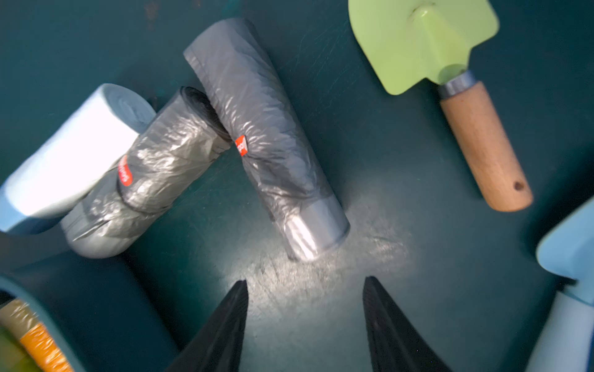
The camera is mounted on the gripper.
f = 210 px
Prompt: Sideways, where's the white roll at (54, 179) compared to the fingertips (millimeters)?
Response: 193 mm to the left

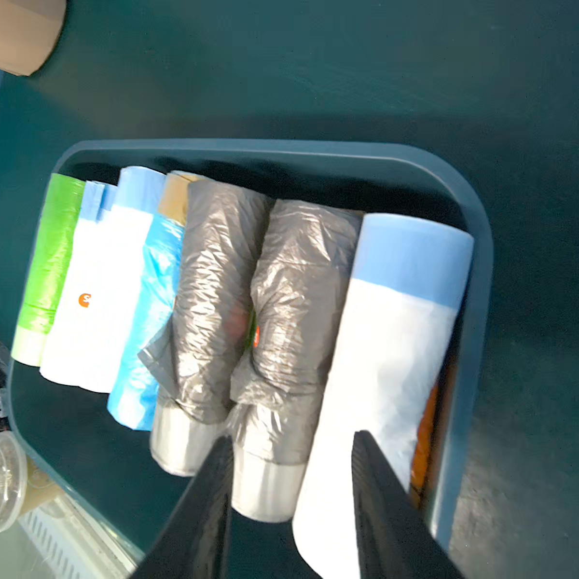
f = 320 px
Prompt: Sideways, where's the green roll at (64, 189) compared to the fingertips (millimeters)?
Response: 176 mm to the left

